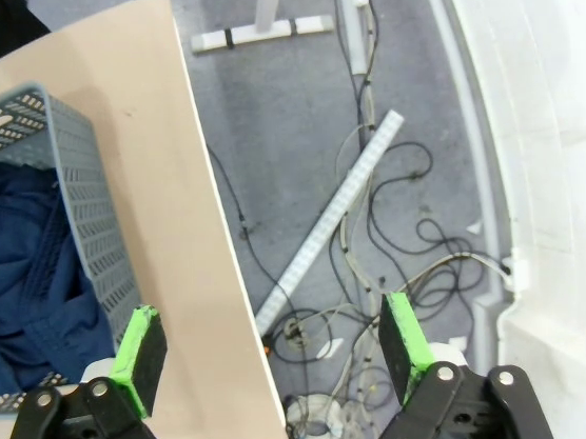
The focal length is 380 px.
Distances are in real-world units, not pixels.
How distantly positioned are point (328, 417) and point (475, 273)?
0.827 metres

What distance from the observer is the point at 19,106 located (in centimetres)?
29.3

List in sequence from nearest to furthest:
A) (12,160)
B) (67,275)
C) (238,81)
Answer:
(67,275), (12,160), (238,81)

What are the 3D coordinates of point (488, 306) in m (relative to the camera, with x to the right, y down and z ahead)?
(0.804, 0.354, 1.421)

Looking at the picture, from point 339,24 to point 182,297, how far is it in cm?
122.4

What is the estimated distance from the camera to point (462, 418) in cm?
9.3

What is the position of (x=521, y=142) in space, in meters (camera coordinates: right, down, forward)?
(0.797, -0.271, 1.173)

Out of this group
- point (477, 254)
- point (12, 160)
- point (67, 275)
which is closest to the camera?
point (67, 275)

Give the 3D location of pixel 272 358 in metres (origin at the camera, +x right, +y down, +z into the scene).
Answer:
(-0.074, 0.514, 1.368)

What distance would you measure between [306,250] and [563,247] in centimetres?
88.9

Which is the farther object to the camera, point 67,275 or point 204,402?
point 204,402

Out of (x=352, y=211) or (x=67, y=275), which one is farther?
(x=352, y=211)

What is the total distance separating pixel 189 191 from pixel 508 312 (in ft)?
4.639

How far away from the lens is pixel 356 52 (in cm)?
130.6

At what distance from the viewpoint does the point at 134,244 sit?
16.33 inches

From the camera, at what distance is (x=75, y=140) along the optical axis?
1.067ft

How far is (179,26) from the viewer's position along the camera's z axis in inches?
48.42

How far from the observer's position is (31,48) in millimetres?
374

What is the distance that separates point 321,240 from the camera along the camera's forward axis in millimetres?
1322

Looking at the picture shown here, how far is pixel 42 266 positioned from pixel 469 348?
5.294ft

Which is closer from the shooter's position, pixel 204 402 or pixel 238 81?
pixel 204 402

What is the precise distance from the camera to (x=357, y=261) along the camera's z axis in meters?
1.373

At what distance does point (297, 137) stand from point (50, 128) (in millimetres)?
1085
